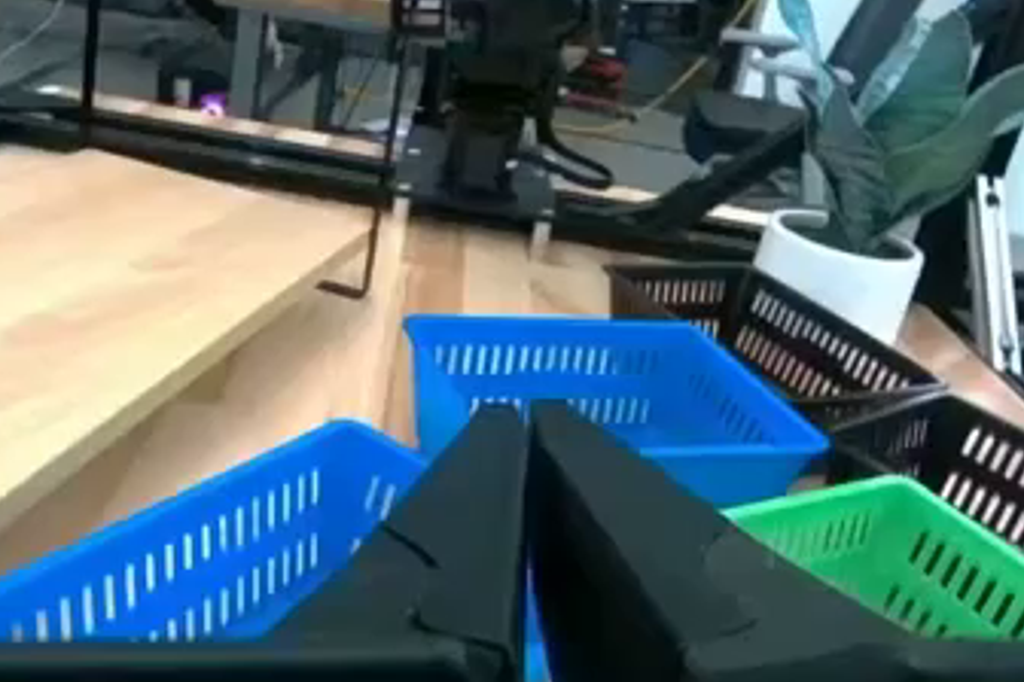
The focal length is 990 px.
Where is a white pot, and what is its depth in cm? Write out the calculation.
Location: (857, 284)
Opposite edges: (766, 226), (910, 298)
Size in the image = sqrt((910 - 766)^2 + (298 - 226)^2) = 161 px
True size: about 10.3 cm
Depth = focal length * true size / size in the image = 990 * 10.3 / 161 = 63.3 cm
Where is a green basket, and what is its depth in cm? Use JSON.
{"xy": [870, 534], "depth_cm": 37.9}
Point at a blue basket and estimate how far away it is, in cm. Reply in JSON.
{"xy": [199, 570], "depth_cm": 30.2}
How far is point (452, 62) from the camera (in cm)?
72.4
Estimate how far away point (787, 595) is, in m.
0.06
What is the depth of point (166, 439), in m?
0.42
